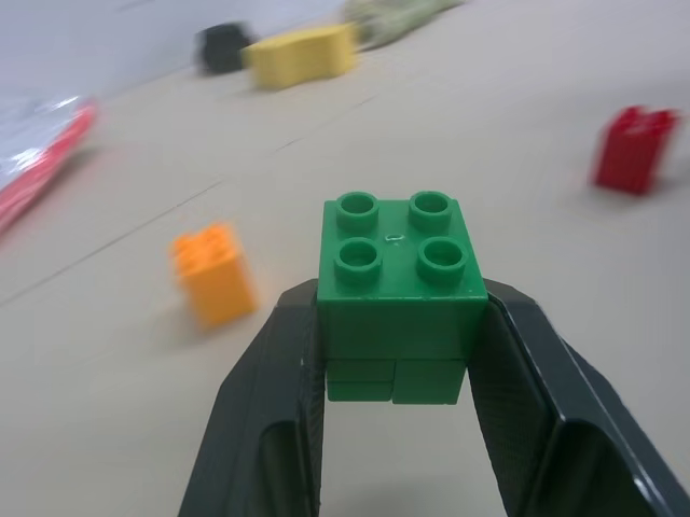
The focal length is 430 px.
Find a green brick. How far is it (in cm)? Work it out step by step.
Location: (400, 291)
Opposite edges: (319, 275), (480, 275)
Size in the image = 480 - 319 = 161 px
True size ≈ 3.0 cm
Distance from the camera = focal length × true size / size in the image = 430 × 3.0 / 161 = 8.0 cm
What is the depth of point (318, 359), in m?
0.075
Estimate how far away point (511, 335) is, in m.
0.067
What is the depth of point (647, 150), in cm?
23.2
